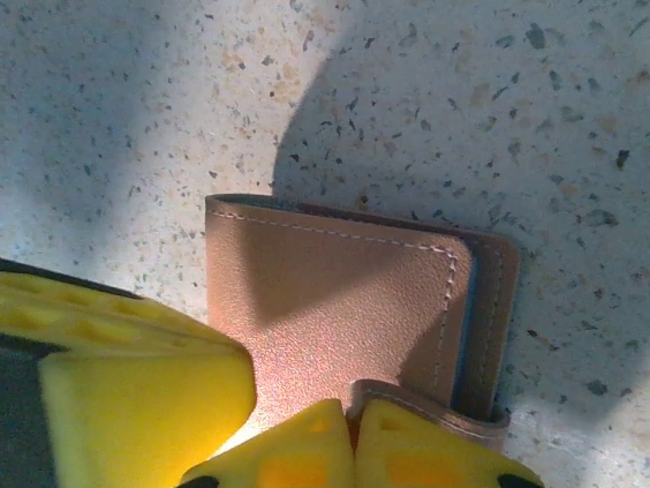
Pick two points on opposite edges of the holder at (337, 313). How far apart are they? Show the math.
Real span ≈ 7.5 cm
Edges: (207, 307), (507, 329)
Span in the image = √((507 - 207)² + (329 - 307)²) = 301 px
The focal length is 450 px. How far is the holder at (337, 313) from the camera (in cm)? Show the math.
Distance = focal length · real span / span in the image = 450 · 7.5 / 301 = 11.2 cm
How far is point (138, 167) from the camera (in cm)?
15.3
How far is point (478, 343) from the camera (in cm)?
9.8
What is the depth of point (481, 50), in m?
0.10
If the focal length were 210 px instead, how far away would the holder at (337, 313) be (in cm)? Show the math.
Distance = focal length · real span / span in the image = 210 · 7.5 / 301 = 5.2 cm
